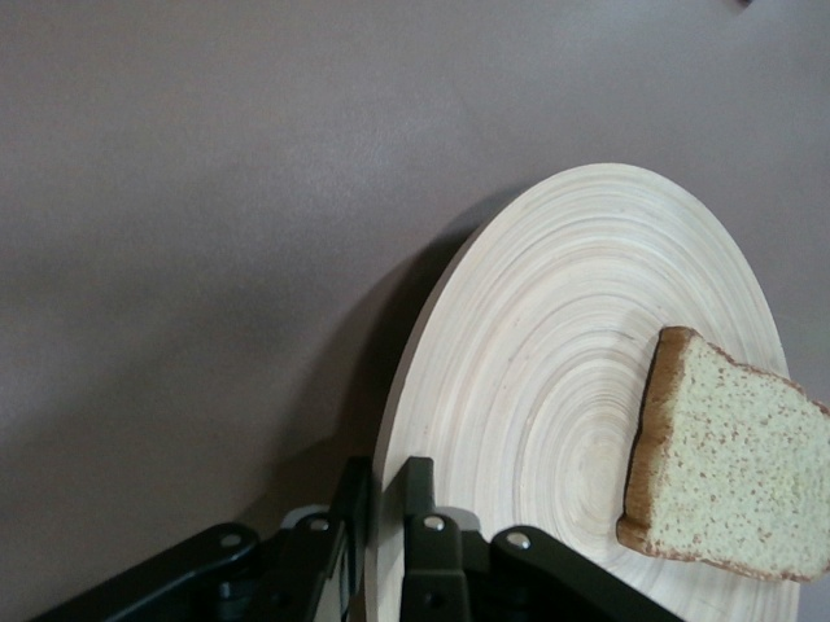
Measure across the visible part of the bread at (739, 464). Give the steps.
Actual span: about 10.2 cm
Opposite edges: (719, 565), (760, 369)
Span in pixels = sqrt((760 - 719)^2 + (565 - 369)^2) = 200 px
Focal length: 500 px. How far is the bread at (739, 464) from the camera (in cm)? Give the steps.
Depth = focal length * actual span / span in pixels = 500 * 10.2 / 200 = 25.5 cm
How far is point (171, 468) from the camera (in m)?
0.15
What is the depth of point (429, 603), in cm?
8.5
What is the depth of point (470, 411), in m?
0.18
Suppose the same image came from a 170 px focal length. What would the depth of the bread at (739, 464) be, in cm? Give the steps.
Depth = focal length * actual span / span in pixels = 170 * 10.2 / 200 = 8.7 cm
